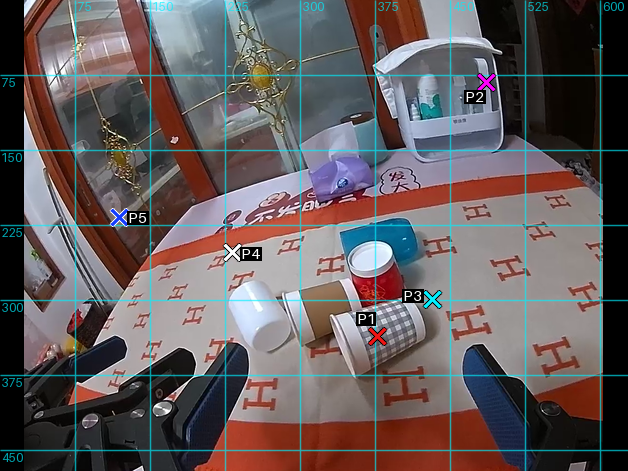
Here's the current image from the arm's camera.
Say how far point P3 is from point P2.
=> 540 mm
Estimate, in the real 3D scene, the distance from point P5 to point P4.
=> 1038 mm
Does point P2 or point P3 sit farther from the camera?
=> point P2
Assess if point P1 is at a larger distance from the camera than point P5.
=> no
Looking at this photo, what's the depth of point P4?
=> 618 mm
